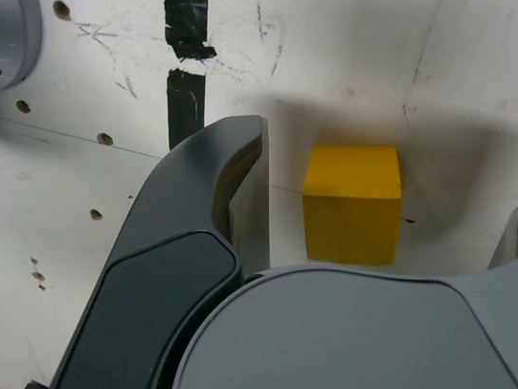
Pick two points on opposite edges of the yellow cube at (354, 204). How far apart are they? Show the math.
Real size ≈ 3.9 cm
Endpoints: (302, 203), (401, 206)
Size in the image = √((401 − 302)² + (206 − 203)²) = 99 px
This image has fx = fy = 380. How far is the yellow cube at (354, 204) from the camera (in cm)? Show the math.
Distance from the camera = focal length × real size ÷ size in the image = 380 × 3.9 ÷ 99 = 15.0 cm
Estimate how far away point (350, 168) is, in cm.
16.5
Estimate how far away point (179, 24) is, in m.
0.168
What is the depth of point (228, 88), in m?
0.180
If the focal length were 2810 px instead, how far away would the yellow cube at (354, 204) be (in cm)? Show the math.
Distance from the camera = focal length × real size ÷ size in the image = 2810 × 3.9 ÷ 99 = 110.7 cm
